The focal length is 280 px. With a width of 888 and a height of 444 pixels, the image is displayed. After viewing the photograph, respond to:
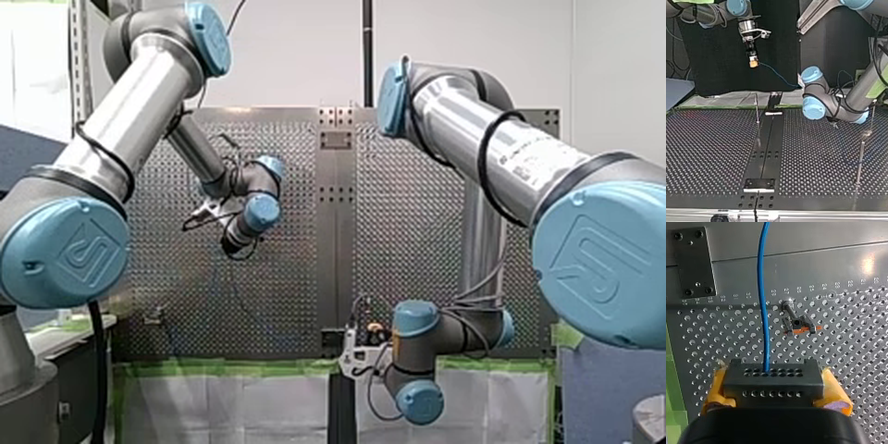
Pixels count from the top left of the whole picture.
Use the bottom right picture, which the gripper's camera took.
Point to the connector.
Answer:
(772,377)

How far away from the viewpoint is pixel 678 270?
41.8 centimetres

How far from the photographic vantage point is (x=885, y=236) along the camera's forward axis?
427mm

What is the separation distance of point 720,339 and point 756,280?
11.1 cm

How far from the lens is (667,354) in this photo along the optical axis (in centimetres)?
45.0

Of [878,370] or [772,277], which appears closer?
[772,277]

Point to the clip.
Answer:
(798, 324)

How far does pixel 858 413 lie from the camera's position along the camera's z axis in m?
0.498

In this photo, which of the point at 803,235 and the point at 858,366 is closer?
the point at 803,235

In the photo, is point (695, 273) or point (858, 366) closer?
point (695, 273)

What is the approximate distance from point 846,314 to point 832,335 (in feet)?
0.133

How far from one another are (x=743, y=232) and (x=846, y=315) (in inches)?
8.09

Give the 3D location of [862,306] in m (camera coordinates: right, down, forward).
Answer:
(0.137, -0.042, 0.452)

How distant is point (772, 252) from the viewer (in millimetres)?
422

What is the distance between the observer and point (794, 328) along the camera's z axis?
32.1 centimetres

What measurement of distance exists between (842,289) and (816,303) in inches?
1.78

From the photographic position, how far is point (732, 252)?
16.47 inches

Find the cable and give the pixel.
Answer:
(762,305)

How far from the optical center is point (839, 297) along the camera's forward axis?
44.6cm

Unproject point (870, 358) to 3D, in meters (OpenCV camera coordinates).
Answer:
(0.158, 0.043, 0.474)
